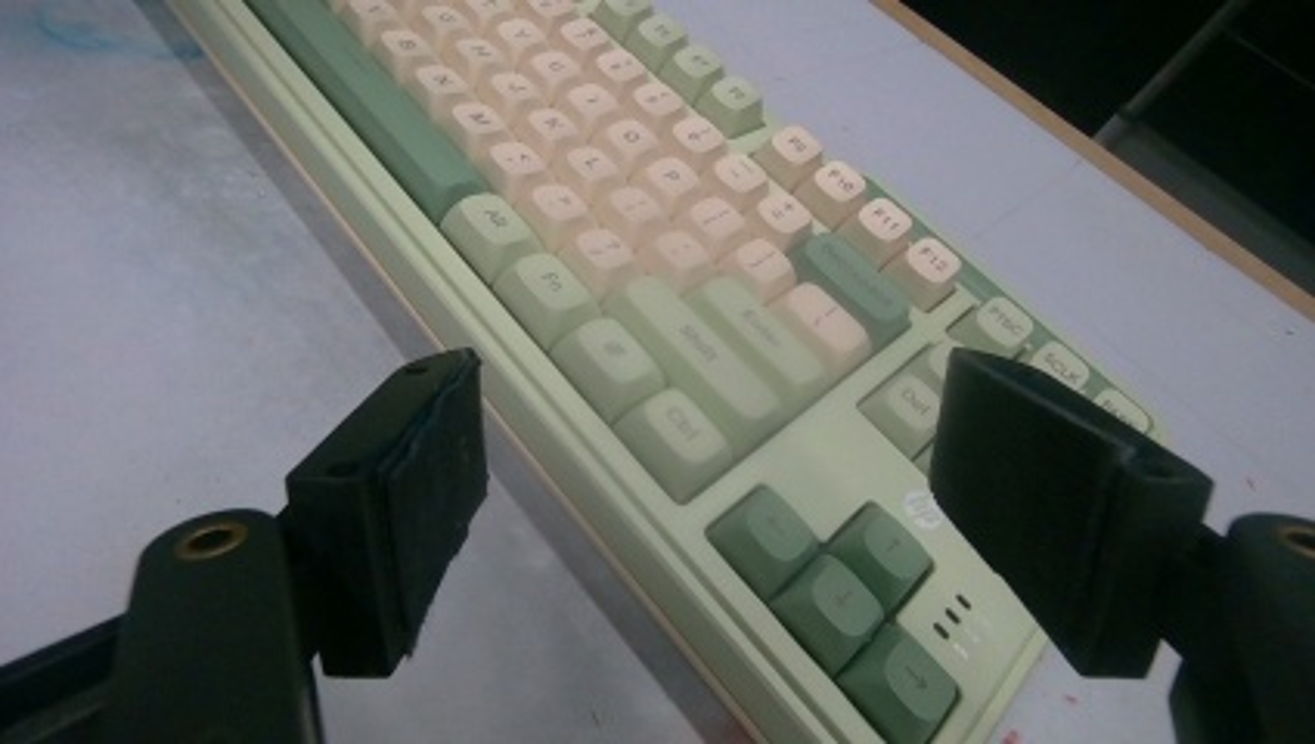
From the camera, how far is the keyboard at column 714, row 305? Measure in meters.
0.171 meters

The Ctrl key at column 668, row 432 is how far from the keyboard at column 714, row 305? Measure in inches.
1.6 inches

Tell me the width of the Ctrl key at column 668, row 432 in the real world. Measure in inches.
0.9 inches

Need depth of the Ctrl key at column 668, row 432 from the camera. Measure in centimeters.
14.6 centimeters

